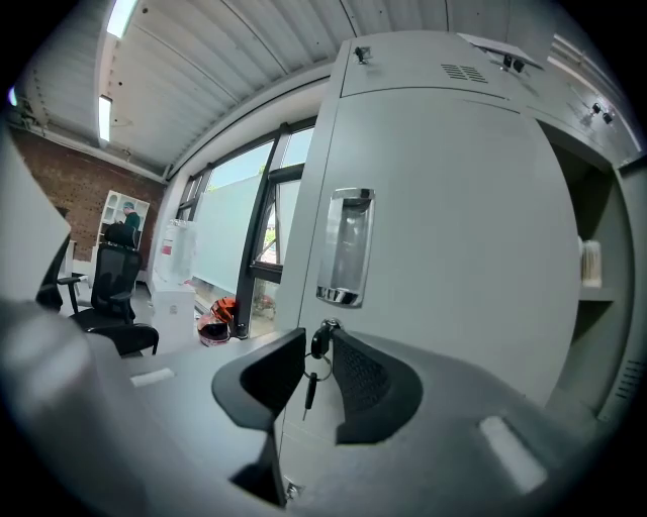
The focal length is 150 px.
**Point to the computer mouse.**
No computer mouse in this image

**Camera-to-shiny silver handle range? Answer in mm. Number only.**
129

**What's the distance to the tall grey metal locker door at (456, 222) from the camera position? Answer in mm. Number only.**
94

